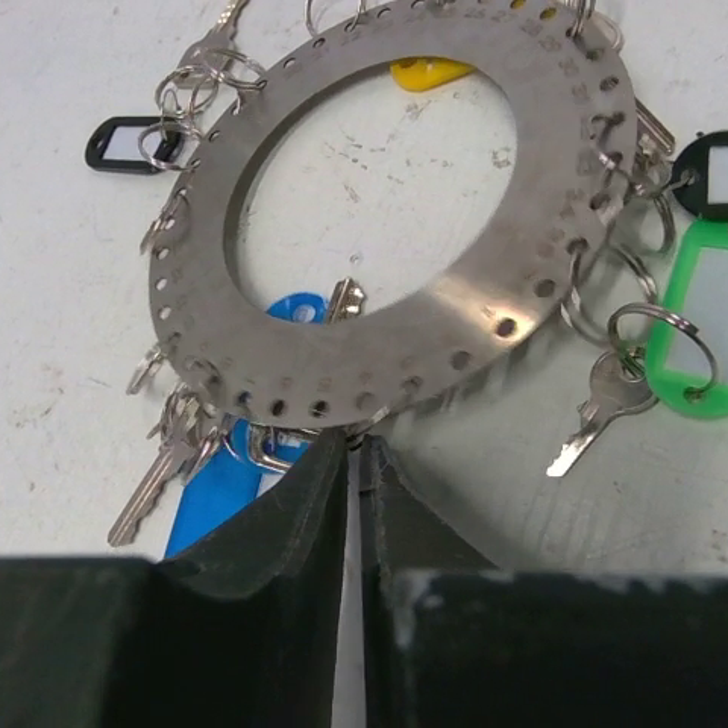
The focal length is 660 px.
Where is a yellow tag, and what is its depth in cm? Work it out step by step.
Position in the image: (428, 69)
Endpoints: (392, 75), (467, 75)
Size in the image = 467 - 392 = 75 px
Real size: about 2.2 cm
Distance = focal length * real size / size in the image = 660 * 2.2 / 75 = 19.4 cm
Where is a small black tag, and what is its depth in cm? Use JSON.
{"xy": [128, 144], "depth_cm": 23.6}
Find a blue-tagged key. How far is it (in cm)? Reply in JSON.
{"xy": [223, 478], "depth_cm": 16.9}
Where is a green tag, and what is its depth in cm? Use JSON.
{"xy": [724, 311], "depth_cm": 13.4}
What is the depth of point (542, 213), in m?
0.149
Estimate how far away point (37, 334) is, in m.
0.222
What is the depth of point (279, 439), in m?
0.165
